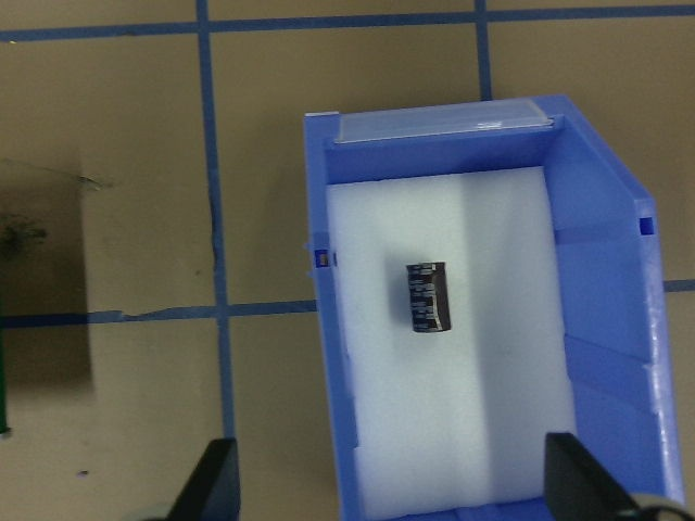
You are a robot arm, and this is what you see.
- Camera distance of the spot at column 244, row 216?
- About 421 millimeters.
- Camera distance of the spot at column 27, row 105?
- About 416 millimeters.
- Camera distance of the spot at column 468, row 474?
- About 417 millimeters.
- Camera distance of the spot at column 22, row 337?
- About 413 millimeters.
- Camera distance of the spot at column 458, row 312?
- About 419 millimeters.
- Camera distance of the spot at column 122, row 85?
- About 419 millimeters.
